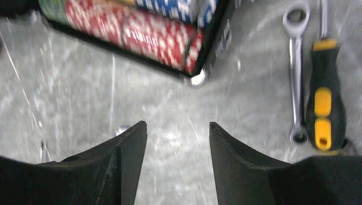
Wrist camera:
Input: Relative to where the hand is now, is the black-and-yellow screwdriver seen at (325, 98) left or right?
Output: Right.
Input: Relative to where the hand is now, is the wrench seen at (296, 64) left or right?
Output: Right.
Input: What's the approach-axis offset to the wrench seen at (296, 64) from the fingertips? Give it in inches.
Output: Around 2.4 in.
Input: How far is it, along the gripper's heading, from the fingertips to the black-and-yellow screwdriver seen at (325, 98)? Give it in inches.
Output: Around 1.0 in.
